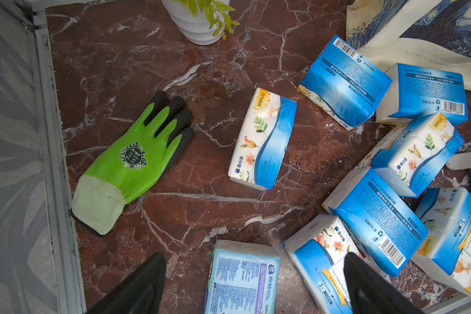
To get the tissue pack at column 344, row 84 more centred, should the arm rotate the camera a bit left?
no
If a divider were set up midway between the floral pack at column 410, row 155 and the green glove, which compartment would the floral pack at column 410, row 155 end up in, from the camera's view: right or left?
right
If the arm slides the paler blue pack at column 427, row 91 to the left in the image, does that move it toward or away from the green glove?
toward
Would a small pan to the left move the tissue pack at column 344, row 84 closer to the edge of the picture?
yes
